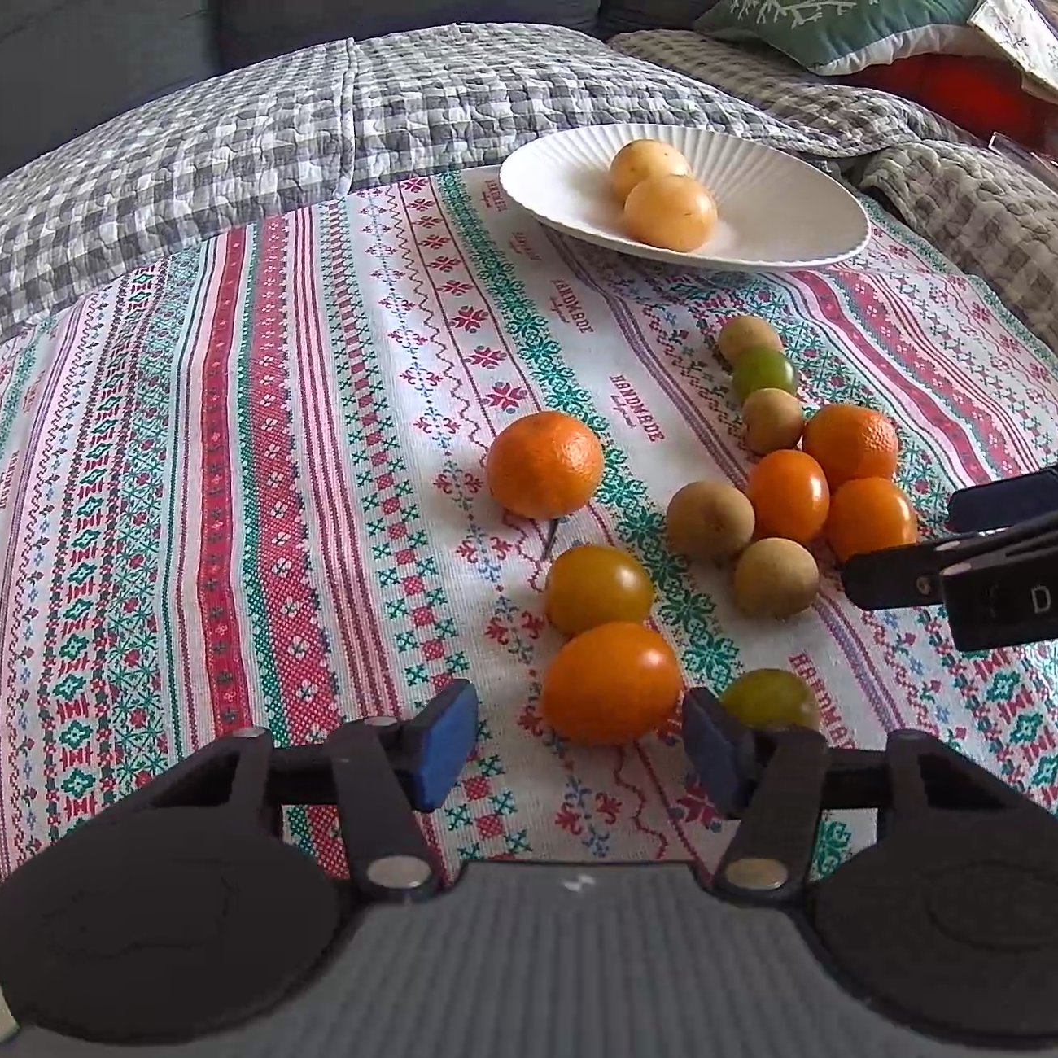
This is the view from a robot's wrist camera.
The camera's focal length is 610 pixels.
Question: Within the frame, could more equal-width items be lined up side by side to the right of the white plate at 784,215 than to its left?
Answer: no

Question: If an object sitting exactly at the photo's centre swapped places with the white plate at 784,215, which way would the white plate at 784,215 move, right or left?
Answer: left

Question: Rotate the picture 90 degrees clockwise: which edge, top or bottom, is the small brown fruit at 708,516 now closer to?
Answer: bottom

